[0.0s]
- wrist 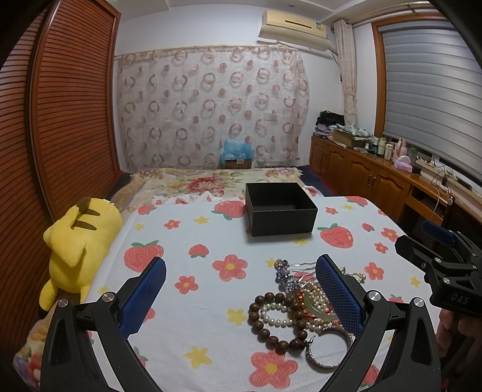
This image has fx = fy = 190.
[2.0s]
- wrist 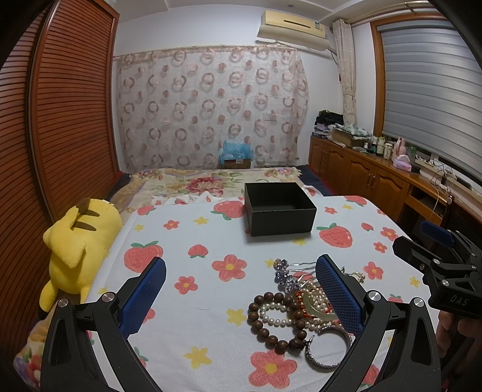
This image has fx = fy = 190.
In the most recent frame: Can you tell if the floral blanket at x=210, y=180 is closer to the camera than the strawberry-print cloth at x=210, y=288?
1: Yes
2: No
2: No
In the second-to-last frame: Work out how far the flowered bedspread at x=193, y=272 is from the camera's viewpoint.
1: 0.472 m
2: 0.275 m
2: 0.275 m
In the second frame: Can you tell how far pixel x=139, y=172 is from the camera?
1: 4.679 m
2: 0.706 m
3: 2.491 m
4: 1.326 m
4: 1.326 m
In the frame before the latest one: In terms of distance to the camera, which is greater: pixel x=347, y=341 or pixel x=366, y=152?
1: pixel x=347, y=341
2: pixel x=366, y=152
2: pixel x=366, y=152
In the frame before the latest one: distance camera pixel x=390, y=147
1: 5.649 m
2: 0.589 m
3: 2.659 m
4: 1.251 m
4: 1.251 m
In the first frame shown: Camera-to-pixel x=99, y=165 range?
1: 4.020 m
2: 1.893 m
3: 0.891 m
3: 0.891 m
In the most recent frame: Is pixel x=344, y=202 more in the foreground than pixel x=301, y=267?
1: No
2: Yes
1: No
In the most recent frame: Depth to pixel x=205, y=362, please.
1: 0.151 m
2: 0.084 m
1: 0.151 m
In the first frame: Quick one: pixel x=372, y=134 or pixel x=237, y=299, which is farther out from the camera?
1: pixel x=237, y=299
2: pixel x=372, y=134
2: pixel x=372, y=134
